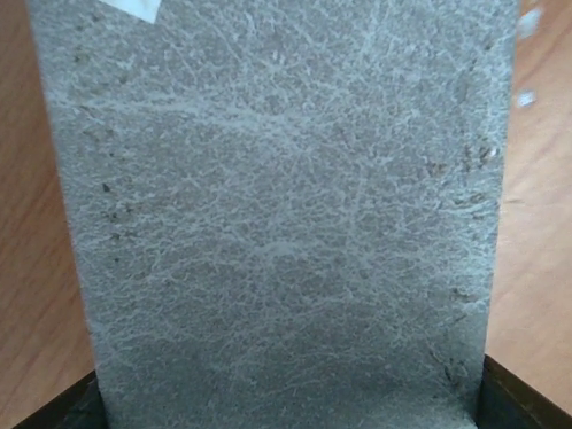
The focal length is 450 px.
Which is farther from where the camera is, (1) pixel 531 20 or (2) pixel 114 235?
(1) pixel 531 20

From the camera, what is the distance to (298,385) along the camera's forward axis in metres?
0.074

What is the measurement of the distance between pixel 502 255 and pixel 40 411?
0.349 feet

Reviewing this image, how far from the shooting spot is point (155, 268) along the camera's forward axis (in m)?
0.068

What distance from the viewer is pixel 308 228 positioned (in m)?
0.067

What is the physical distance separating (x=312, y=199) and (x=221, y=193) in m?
0.013

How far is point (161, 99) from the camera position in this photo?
0.061 m

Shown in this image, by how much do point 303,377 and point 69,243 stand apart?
0.063 meters

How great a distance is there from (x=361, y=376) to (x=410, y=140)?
39mm

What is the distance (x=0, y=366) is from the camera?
109 millimetres

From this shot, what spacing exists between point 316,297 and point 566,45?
0.086 meters

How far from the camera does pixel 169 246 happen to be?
0.067 meters

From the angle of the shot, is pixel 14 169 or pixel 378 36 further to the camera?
pixel 14 169

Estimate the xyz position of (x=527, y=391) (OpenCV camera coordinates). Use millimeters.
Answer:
(39, 29, 71)

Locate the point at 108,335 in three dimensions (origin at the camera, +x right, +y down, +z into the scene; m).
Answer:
(-0.028, 0.019, 0.070)

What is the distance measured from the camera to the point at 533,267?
11.7 cm

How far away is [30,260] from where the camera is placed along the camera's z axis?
0.337 ft

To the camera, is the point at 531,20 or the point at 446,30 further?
the point at 531,20

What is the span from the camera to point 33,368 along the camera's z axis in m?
0.110

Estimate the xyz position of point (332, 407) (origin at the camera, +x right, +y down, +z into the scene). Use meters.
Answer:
(0.008, 0.033, 0.076)

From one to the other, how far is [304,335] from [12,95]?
77 millimetres
